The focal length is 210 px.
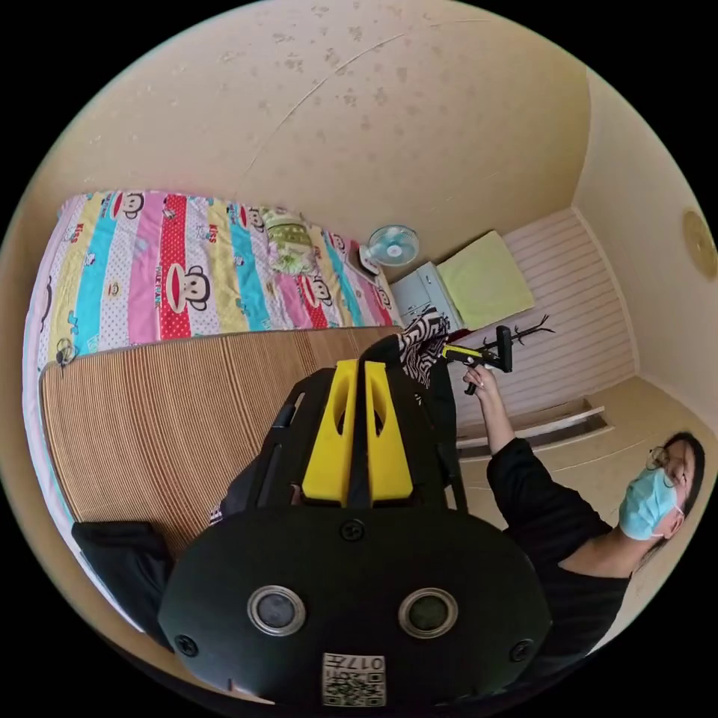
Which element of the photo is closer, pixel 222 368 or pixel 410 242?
pixel 222 368

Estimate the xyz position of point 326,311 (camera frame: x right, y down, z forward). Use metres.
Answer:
(-0.215, -0.305, 1.150)

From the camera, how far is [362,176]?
105.4 cm

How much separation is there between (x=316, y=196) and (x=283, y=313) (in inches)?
34.49

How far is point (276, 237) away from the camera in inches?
39.38

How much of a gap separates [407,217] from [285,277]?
1317 millimetres

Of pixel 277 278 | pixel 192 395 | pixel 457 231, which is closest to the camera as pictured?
pixel 192 395

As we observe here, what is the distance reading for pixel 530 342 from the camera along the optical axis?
2152mm

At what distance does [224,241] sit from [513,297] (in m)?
2.714

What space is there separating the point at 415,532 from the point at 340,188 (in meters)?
1.624

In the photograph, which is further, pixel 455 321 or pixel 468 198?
pixel 455 321

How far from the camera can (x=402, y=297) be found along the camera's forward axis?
2598 millimetres

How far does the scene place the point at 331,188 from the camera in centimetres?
107.8

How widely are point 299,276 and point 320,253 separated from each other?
1.114 feet

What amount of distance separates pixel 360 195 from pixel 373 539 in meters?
1.724

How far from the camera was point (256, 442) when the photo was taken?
0.626m

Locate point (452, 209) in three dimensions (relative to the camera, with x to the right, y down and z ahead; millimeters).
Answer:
(847, -1509, 1603)

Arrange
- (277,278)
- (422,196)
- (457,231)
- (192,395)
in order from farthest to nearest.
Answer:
(457,231) > (422,196) > (277,278) > (192,395)

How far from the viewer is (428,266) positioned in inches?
94.07

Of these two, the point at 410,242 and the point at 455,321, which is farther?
the point at 455,321

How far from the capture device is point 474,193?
1.408 metres

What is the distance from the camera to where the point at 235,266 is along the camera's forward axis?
2.609 ft

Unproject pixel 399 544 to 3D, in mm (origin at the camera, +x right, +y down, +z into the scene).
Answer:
(9, 47, 43)
